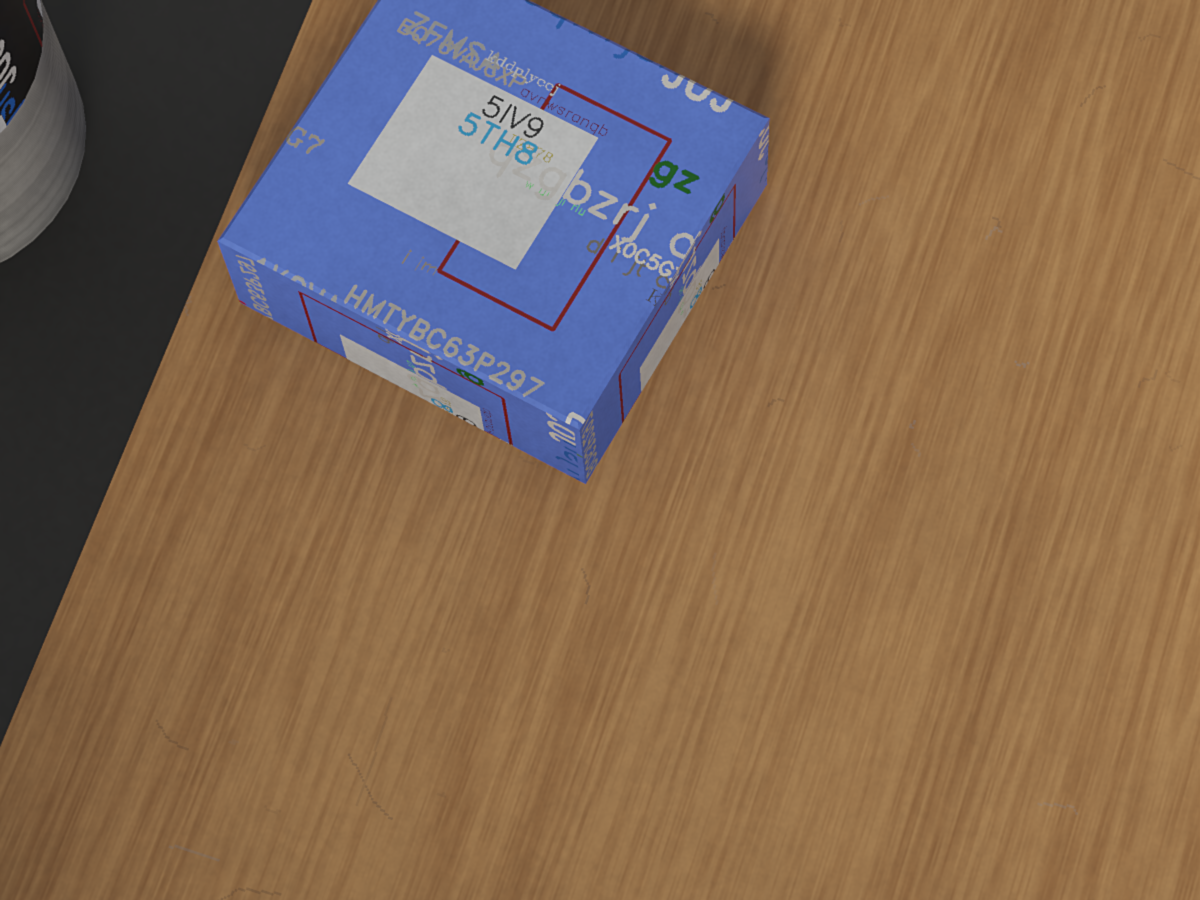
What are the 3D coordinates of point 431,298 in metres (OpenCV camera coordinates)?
(-0.030, -0.027, 0.534)

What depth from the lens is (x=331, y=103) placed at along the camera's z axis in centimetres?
54.8

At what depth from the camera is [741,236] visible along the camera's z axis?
56.8cm

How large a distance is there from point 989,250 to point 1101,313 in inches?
0.95

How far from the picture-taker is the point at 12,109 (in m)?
0.537

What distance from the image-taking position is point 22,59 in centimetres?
53.3

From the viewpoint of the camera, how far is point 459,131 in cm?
54.5

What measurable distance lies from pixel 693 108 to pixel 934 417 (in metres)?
0.072

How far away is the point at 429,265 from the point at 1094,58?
13.9 cm

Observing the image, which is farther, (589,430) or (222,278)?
(222,278)

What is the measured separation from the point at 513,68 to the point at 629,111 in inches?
0.90

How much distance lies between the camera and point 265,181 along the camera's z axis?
0.543m

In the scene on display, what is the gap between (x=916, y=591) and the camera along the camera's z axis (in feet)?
1.778

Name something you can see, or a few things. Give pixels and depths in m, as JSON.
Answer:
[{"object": "box", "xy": [499, 217], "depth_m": 0.539}]

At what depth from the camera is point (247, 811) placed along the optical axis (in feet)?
1.745

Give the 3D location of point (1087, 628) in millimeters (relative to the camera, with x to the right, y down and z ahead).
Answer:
(87, 32, 538)

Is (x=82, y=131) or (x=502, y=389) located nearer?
(x=502, y=389)
